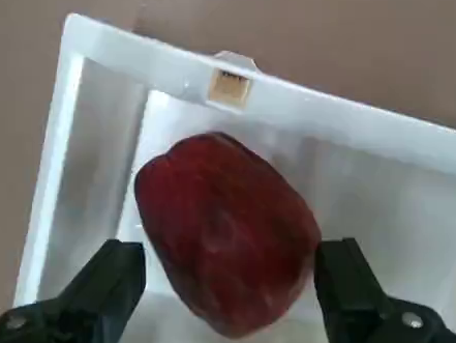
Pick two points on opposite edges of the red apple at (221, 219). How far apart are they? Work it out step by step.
Physical size ≈ 7.8 cm
Opposite edges: (172, 145), (284, 313)
Apparent size = sqrt((284 - 172)^2 + (313 - 145)^2) = 202 px
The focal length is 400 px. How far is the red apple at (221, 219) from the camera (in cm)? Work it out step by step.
Distance from the camera = focal length * physical size / apparent size = 400 * 7.8 / 202 = 15.4 cm
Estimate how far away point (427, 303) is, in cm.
23.5
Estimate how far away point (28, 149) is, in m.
0.208
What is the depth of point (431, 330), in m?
0.090
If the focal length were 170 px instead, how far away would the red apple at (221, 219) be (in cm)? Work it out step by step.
Distance from the camera = focal length * physical size / apparent size = 170 * 7.8 / 202 = 6.6 cm
